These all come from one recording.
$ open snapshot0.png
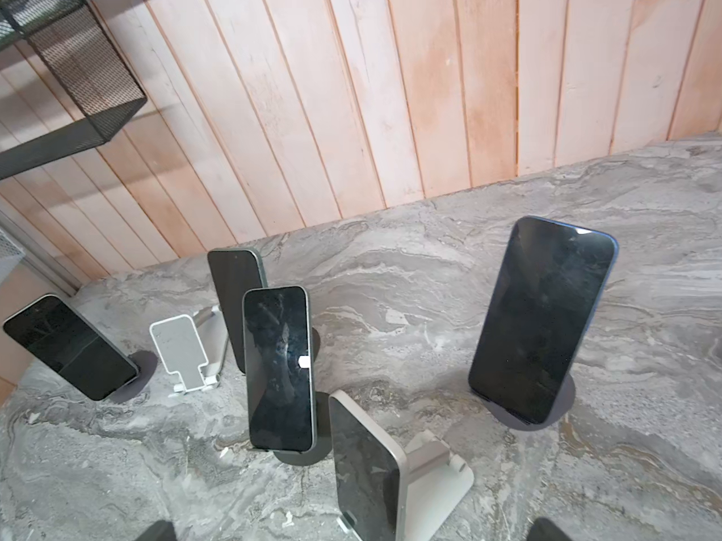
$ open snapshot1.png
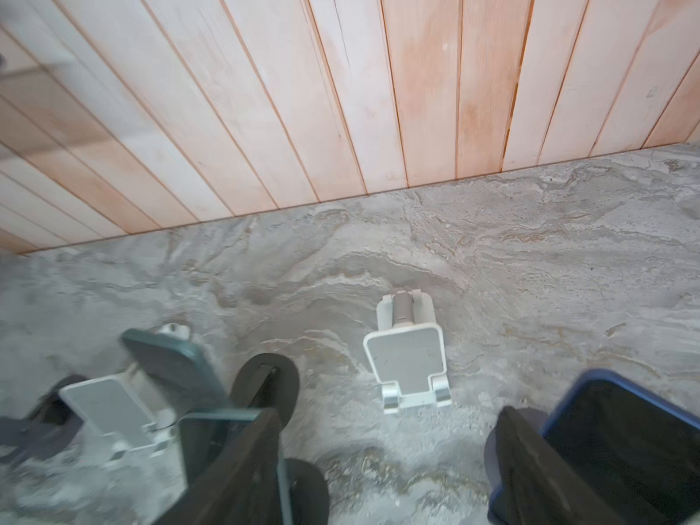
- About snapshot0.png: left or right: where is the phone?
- Right
